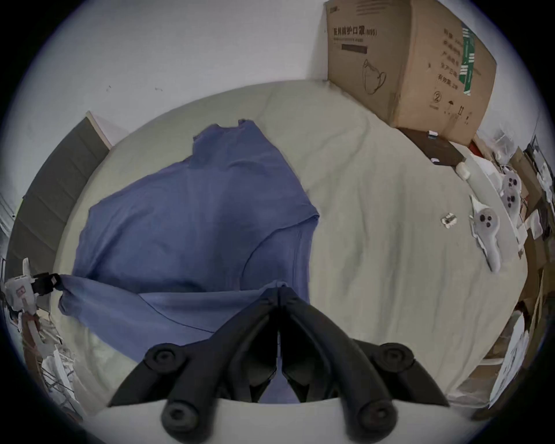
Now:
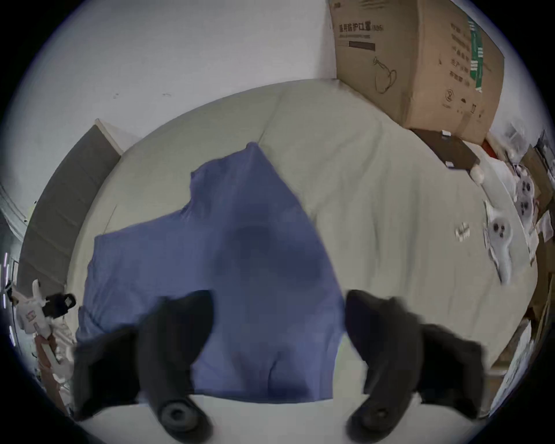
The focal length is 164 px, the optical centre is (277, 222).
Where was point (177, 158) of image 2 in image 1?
[168, 148]
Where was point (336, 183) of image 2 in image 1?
[324, 171]
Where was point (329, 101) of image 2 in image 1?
[319, 100]
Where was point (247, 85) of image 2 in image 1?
[240, 83]
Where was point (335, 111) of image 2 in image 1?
[324, 108]
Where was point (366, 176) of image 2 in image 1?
[353, 166]
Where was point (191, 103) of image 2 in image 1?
[183, 98]
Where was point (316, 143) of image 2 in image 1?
[306, 136]
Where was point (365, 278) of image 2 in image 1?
[354, 256]
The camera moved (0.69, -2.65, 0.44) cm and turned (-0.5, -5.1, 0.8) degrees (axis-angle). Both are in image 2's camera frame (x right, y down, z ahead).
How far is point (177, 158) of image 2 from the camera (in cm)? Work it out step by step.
Match in image 1: (168, 148)
Lens distortion: too large to triangulate
Depth by eye ≈ 40.1 cm
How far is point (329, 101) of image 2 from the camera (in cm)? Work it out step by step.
Match in image 1: (319, 100)
Lens distortion: too large to triangulate
Depth by eye ≈ 42.2 cm
